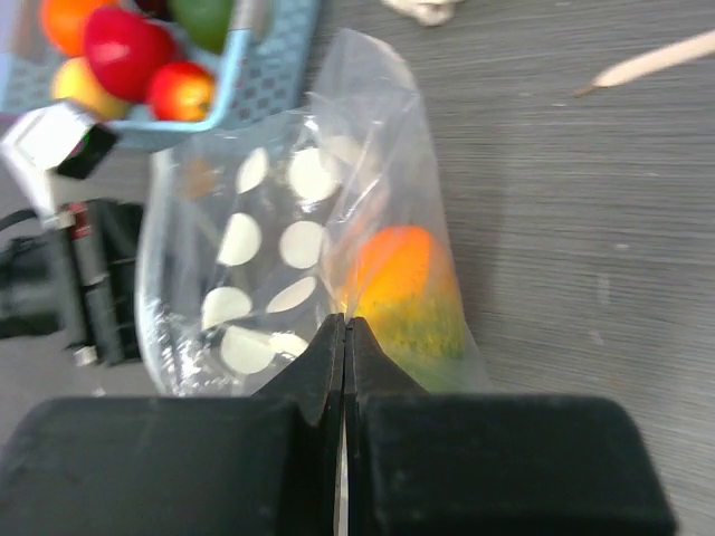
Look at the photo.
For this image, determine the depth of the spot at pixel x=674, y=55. 9.2 in
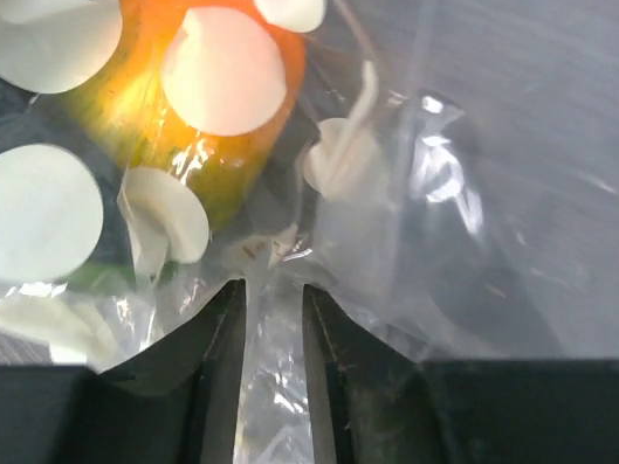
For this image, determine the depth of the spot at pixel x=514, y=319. 5.4 in
